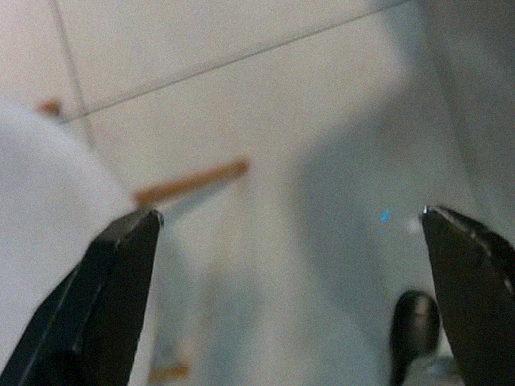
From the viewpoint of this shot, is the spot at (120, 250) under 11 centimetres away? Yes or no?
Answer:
yes
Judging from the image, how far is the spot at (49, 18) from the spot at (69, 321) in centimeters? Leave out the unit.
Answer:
87.3
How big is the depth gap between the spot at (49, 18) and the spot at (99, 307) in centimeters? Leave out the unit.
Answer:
71.7
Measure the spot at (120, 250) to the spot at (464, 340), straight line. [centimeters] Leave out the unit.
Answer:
7.1
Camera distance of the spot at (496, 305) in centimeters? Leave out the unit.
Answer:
7.8
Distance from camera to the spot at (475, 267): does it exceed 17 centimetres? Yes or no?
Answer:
no
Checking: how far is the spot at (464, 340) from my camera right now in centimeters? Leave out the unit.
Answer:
8.8
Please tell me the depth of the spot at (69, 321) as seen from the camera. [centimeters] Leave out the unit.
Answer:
7.0
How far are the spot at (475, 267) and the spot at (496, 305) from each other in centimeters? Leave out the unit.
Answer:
0.9
